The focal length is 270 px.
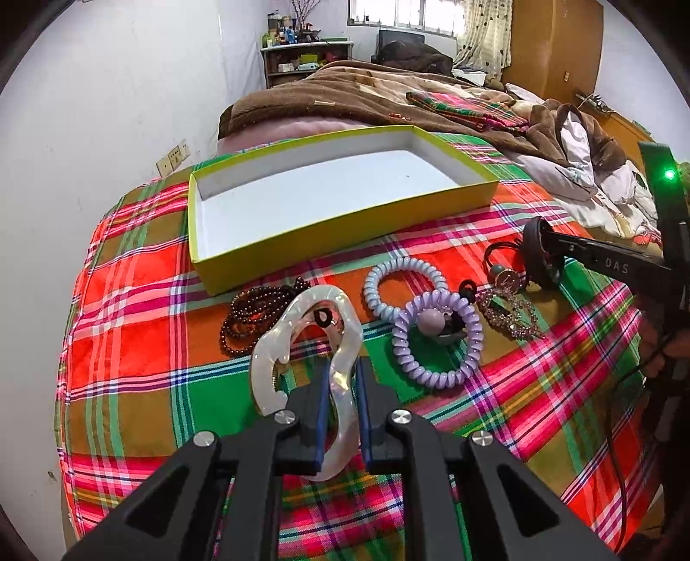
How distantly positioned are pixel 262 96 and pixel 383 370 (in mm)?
572

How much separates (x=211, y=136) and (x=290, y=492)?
5.333 feet

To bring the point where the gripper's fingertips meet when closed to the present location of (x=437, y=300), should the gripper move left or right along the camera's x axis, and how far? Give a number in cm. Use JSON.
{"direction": "right", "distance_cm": 5.2}

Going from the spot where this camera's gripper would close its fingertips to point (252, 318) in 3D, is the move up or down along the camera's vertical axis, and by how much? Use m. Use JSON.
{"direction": "up", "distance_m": 0.021}

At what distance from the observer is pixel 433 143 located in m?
0.27

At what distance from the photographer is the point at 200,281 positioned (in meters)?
0.18

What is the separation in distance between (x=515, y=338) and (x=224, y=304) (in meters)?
0.20

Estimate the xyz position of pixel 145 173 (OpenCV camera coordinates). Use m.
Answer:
(-0.789, -0.498, 0.767)

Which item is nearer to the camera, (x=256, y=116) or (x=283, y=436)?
(x=283, y=436)

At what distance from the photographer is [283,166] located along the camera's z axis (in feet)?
0.87

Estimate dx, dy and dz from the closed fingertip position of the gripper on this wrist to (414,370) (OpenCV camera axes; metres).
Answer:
(0.040, 0.005, 0.005)

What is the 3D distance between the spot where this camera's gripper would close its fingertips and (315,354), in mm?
21

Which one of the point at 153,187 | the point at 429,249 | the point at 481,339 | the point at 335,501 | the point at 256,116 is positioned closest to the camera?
the point at 335,501

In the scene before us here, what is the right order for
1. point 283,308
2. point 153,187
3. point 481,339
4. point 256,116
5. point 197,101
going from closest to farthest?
point 481,339
point 283,308
point 153,187
point 256,116
point 197,101

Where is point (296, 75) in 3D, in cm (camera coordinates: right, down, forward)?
(-38.0, -188.9, 165.6)

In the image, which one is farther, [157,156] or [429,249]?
[157,156]

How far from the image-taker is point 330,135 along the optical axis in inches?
10.32

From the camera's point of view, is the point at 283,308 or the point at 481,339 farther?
the point at 283,308

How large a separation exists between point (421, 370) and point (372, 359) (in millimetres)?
28

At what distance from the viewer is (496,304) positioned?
16.4cm

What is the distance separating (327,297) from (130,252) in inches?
8.52

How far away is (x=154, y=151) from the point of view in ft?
2.57

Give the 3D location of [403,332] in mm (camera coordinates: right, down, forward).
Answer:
(34, 19, 142)

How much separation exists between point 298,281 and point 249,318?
0.133 feet

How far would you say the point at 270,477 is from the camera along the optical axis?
5.0cm

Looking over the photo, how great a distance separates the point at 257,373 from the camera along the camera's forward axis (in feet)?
0.34

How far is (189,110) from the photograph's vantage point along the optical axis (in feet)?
3.00
